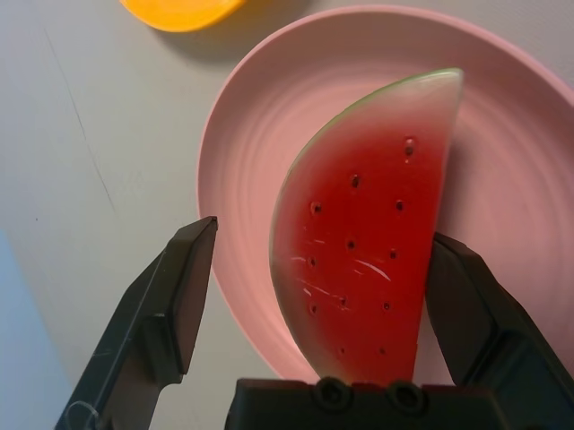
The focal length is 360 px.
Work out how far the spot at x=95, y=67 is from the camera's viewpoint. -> 11.2 inches.
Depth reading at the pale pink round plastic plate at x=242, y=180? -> 7.9 inches.
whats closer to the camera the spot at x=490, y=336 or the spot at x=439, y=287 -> The spot at x=490, y=336.
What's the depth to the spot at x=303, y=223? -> 5.3 inches.
